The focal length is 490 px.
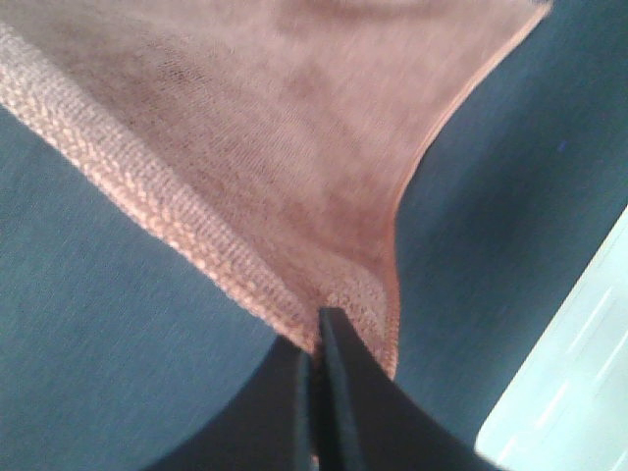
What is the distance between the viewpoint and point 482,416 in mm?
266

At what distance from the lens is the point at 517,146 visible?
25.2cm

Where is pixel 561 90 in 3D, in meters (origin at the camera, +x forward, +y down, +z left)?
(0.248, -0.064, -0.124)

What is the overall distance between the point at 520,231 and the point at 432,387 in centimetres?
9.5

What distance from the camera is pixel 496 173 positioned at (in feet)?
0.831

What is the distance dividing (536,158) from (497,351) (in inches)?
4.06

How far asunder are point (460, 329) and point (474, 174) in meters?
0.082

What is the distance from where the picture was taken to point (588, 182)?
0.826 ft

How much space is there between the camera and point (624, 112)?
0.247 meters

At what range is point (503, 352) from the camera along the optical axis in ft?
0.861

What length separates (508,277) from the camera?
259 mm

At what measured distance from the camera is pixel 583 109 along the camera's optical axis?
249 millimetres

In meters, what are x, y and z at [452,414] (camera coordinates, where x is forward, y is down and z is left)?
(0.265, 0.105, -0.074)

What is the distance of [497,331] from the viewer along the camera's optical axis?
0.261 metres

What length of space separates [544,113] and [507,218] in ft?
0.182

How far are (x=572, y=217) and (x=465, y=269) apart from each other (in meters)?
0.060

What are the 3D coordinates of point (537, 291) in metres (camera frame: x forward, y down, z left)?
(0.259, 0.038, -0.117)
